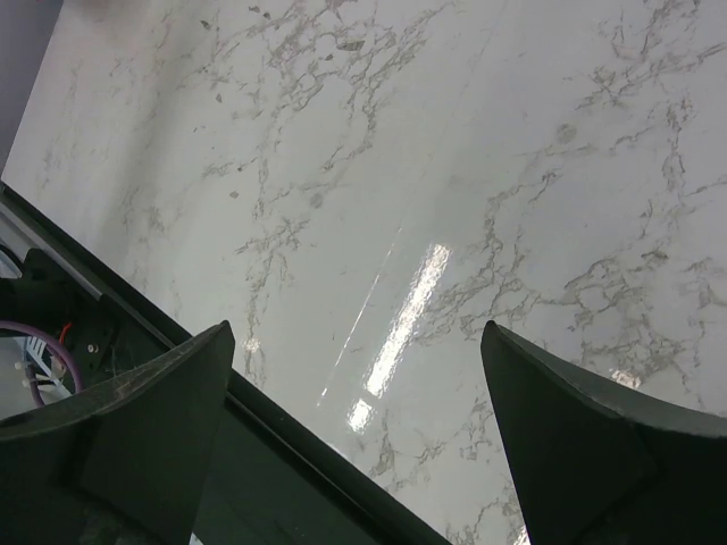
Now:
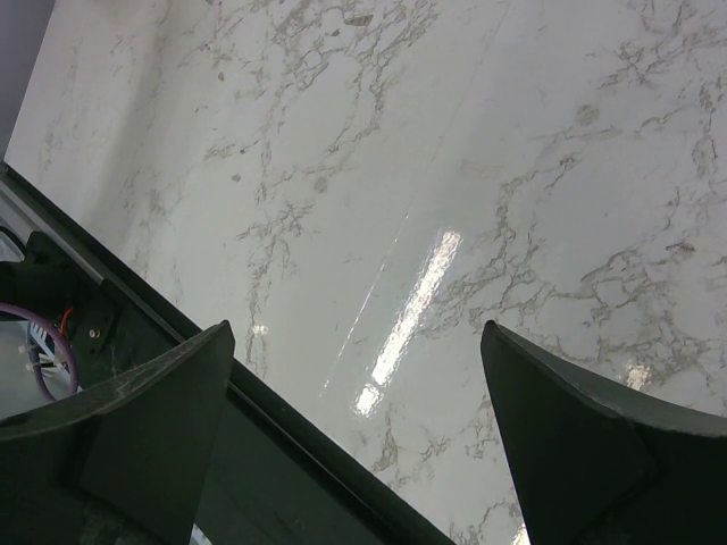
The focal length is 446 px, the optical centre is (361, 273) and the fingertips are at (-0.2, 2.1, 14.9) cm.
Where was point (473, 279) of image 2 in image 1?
[463, 288]
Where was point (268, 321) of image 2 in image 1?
[266, 333]
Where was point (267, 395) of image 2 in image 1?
[266, 405]
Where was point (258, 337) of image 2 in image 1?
[256, 349]
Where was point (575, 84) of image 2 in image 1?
[554, 105]
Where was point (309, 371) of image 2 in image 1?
[307, 380]
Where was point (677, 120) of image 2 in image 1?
[647, 139]
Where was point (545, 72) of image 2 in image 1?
[526, 94]
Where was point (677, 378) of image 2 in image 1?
[655, 377]
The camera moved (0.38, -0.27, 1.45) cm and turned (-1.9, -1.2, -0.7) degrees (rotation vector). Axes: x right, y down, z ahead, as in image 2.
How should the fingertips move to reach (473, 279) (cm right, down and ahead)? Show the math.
In image 1: (463, 288)
Lens distortion: small
With the camera's turn undone = (463, 288) rotated by (1.9, 1.2, 0.7) degrees = (473, 275)
Parallax in y = 275 − 279 = -4 px, too small to triangulate
Depth ≈ 29.6 cm
Right of the camera = (x − centre x) × depth ÷ focal length = (473 − 361) × 29.6 ÷ 446 = 7.4 cm
Down from the camera = (y − centre y) × depth ÷ focal length = (279 − 273) × 29.6 ÷ 446 = 0.4 cm
From the fingertips = (right, down, depth) − fingertips = (7.4, 0.4, 29.6) − (-0.2, 2.1, 14.9) = (7.6, -1.7, 14.7) cm
Between the fingers? no
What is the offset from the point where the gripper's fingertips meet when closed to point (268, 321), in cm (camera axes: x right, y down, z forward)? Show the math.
In image 1: (266, 333)
Lens distortion: small
With the camera's turn undone = (266, 333) rotated by (1.9, 1.2, 0.7) degrees = (275, 317)
Parallax in x = 275 − 268 = 7 px, too small to triangulate
Depth ≈ 37.4 cm
Right of the camera = (x − centre x) × depth ÷ focal length = (268 − 361) × 37.4 ÷ 446 = -7.8 cm
Down from the camera = (y − centre y) × depth ÷ focal length = (321 − 273) × 37.4 ÷ 446 = 4.0 cm
From the fingertips = (right, down, depth) − fingertips = (-7.8, 4.0, 37.4) − (-0.2, 2.1, 14.9) = (-7.6, 1.9, 22.5) cm
Between the fingers? no
